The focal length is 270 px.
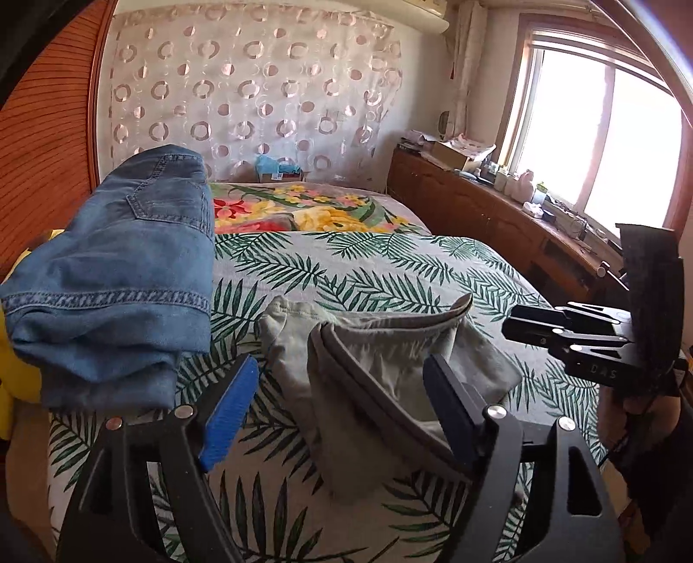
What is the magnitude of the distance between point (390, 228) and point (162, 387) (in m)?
1.12

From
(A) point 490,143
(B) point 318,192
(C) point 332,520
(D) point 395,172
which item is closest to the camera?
(C) point 332,520

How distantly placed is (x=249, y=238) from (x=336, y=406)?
0.893 feet

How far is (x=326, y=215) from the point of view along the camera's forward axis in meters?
1.09

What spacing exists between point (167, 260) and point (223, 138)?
192.9cm

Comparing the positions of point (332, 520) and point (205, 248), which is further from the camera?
point (205, 248)

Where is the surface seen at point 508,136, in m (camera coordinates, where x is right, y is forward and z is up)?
(1.293, 1.496, 1.180)

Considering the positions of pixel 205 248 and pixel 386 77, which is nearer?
pixel 205 248

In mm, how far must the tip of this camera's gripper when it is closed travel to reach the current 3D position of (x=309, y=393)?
58

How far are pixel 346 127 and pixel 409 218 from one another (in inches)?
44.21

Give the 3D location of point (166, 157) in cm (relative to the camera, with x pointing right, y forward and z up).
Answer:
(-20.7, 24.3, 16.0)

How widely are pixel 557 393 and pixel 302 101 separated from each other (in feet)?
7.03

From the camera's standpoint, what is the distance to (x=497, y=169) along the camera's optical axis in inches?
63.33

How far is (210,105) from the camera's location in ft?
4.57

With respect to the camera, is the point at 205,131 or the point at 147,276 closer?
the point at 147,276

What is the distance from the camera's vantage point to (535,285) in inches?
46.22

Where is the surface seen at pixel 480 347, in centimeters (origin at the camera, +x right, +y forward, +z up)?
(13.7, 23.3, -5.5)

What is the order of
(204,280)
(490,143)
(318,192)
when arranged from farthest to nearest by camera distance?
1. (490,143)
2. (318,192)
3. (204,280)

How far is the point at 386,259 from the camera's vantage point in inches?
14.68

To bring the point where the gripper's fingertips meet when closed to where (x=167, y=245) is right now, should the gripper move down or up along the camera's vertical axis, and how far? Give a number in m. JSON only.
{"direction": "up", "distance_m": 0.070}

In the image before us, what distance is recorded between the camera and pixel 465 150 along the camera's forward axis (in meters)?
1.69

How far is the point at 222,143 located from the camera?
5.283ft

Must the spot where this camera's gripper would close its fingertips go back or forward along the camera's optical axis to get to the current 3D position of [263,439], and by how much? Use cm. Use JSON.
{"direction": "forward", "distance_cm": 2.9}

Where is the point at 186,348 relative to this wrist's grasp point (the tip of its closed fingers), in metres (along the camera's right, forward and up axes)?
(-0.104, 0.029, -0.005)

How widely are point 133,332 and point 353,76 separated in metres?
2.23

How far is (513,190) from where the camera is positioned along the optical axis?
1.46 metres

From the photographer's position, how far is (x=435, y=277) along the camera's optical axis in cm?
36.4
